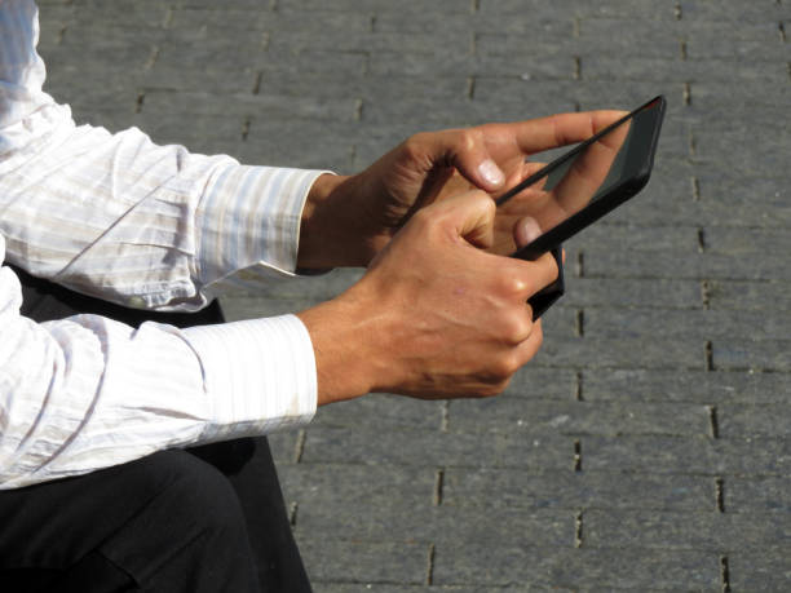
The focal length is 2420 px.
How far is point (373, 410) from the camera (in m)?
6.55
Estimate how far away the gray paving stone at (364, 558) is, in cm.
578.9
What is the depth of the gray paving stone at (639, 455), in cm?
623.0
